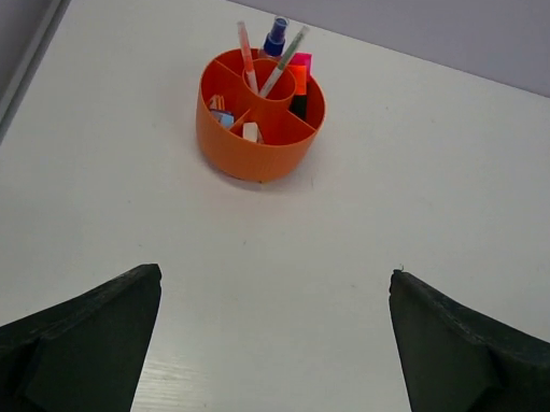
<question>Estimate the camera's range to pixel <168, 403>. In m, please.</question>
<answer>0.40 m</answer>
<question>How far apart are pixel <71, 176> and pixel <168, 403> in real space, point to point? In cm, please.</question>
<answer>27 cm</answer>
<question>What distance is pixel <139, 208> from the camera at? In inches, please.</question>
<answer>19 in</answer>
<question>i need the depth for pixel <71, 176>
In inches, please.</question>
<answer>19 in</answer>
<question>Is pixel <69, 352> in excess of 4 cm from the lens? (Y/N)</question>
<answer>Y</answer>
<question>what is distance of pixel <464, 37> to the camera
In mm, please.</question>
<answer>727 mm</answer>
